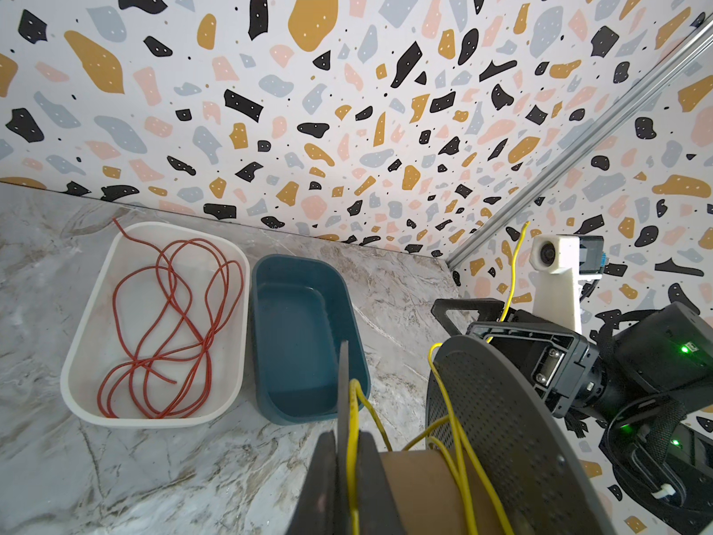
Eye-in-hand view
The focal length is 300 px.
depth at the point at (70, 257) (inches) ... 15.1
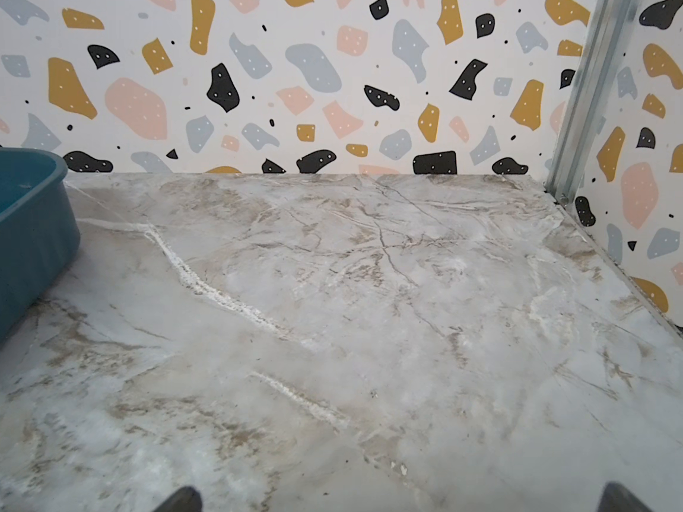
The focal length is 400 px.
depth at the point at (591, 433) (inches) ... 8.1
